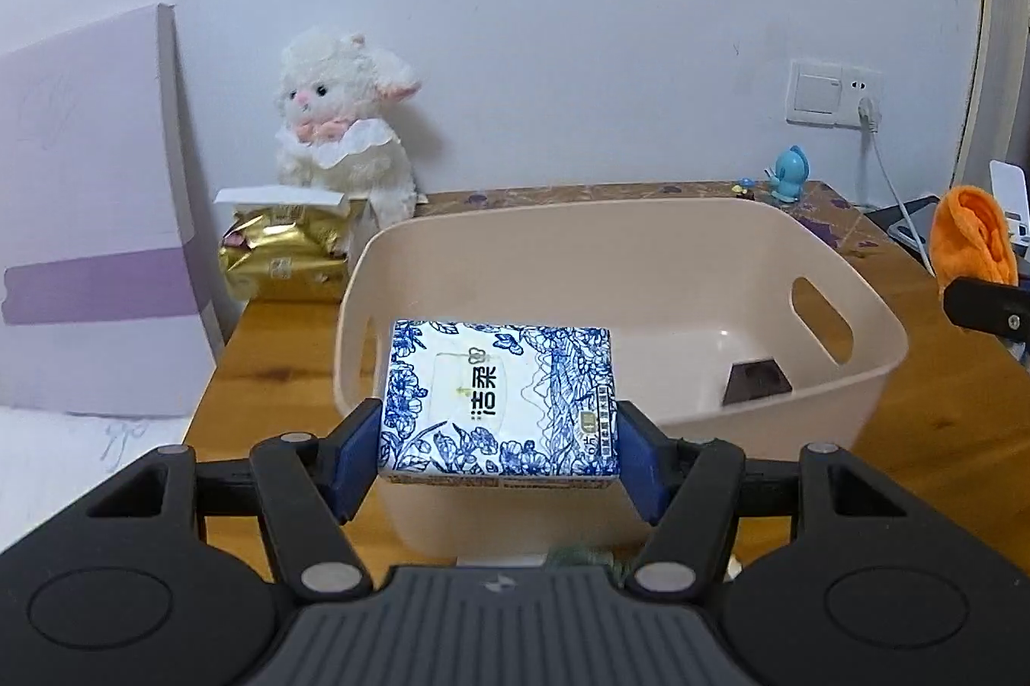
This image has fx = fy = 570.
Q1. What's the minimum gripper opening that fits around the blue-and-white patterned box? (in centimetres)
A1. 6.1

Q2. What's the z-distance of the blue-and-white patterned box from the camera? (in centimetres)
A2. 14.7

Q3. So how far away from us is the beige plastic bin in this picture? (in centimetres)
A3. 43.3

